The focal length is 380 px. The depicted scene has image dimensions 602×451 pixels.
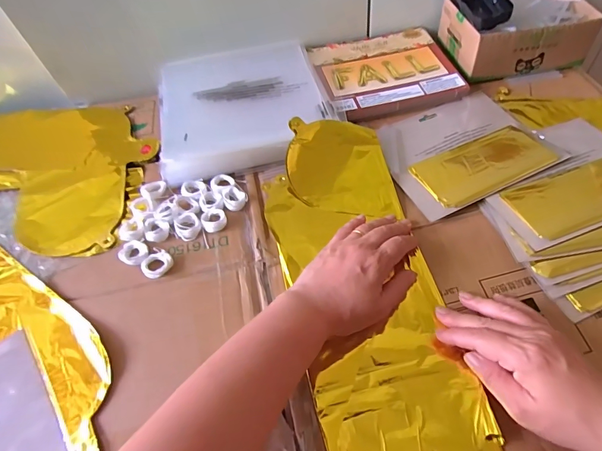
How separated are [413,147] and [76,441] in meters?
0.447

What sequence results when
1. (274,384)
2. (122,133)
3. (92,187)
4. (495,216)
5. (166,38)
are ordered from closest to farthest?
(274,384), (495,216), (92,187), (122,133), (166,38)

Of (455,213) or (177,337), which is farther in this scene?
(455,213)

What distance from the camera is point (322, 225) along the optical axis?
429mm

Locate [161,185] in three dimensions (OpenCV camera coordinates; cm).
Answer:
(-16.6, -4.8, 48.1)

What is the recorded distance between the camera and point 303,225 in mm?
429

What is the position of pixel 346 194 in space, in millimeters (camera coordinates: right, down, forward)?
(54, -36, 443)

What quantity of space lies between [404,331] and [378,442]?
0.311 feet

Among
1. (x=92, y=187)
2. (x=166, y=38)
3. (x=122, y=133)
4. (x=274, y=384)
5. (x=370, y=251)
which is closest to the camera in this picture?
(x=274, y=384)

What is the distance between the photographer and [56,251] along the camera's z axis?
0.449 m

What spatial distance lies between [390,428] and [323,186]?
259 mm

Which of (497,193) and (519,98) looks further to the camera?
(519,98)

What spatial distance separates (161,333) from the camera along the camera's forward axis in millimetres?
376

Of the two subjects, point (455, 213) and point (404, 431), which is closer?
point (404, 431)

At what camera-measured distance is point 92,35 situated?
0.589 meters

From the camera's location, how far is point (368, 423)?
308 mm

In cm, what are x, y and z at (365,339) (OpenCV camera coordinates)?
(6.0, 10.4, 34.6)

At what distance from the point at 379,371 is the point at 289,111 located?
0.343 m

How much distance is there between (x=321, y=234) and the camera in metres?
0.423

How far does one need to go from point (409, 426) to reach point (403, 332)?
7.9cm

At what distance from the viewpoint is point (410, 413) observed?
0.307m

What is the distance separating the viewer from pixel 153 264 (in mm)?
415

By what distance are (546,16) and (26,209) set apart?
0.725 metres
